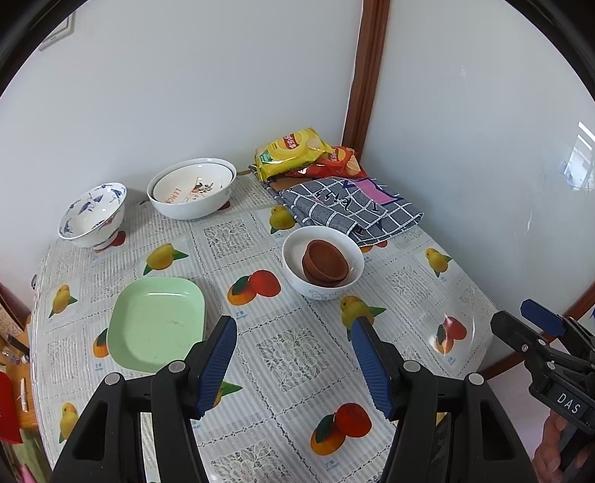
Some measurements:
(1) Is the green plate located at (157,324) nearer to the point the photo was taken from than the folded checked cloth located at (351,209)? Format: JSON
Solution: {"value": true}
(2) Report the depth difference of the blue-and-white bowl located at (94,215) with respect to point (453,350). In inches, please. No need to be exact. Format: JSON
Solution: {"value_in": 4}
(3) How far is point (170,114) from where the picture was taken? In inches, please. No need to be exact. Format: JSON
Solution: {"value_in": 16}
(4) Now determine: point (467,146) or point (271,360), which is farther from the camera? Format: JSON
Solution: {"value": "point (467,146)"}
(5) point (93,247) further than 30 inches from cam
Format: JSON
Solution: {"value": false}
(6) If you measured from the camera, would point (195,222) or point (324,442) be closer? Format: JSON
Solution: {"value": "point (324,442)"}
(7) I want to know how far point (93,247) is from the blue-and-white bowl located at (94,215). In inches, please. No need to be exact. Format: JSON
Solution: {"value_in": 3}
